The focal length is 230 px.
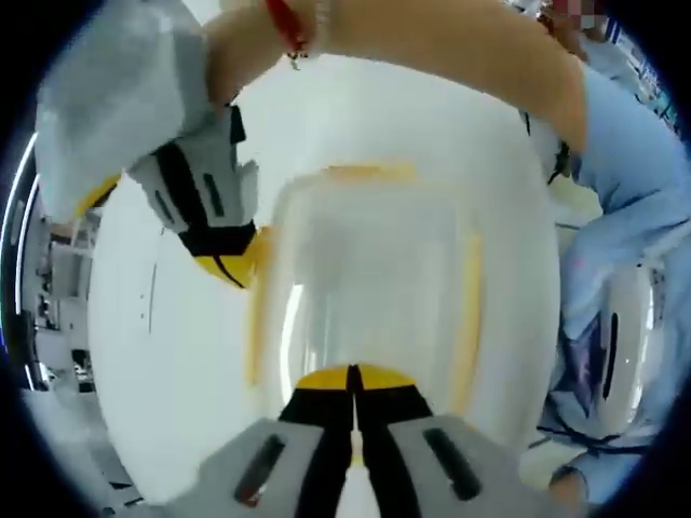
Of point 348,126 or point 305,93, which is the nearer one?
point 348,126

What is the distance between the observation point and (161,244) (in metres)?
0.282

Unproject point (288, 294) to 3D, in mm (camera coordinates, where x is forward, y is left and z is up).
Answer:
(219, 62, -36)

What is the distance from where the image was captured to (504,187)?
197 mm

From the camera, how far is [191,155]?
76 millimetres

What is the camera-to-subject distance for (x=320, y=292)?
0.698 feet

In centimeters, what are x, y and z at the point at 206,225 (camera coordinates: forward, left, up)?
(11.4, 8.6, 1.9)

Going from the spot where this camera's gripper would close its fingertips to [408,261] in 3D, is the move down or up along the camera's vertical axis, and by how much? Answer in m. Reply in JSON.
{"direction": "up", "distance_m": 0.047}

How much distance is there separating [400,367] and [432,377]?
32 mm

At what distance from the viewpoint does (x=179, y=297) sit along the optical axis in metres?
0.250

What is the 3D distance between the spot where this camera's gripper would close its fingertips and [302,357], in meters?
0.101

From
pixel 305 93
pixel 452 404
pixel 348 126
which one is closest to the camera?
pixel 452 404

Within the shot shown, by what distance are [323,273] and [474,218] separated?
158 mm

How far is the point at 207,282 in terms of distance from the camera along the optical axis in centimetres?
24.3

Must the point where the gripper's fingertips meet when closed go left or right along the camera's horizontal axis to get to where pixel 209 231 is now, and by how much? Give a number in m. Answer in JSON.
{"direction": "left", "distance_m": 0.082}

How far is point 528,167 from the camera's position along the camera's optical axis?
195mm

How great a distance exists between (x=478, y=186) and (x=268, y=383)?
0.304m

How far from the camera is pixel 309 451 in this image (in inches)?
1.75

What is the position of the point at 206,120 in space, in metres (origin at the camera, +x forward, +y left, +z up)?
(0.065, 0.058, 0.055)

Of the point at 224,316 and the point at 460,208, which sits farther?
the point at 224,316

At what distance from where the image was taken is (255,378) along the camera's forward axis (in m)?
0.207

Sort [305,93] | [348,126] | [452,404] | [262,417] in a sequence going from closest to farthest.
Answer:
[452,404] < [262,417] < [348,126] < [305,93]

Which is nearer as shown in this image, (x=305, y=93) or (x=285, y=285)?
(x=285, y=285)

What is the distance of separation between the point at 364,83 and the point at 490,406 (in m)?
0.435

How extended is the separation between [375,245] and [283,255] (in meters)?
0.094

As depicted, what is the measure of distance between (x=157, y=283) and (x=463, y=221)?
437 millimetres

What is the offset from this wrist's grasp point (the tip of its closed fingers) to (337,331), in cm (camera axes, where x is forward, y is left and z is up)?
(7.7, 1.0, -1.8)
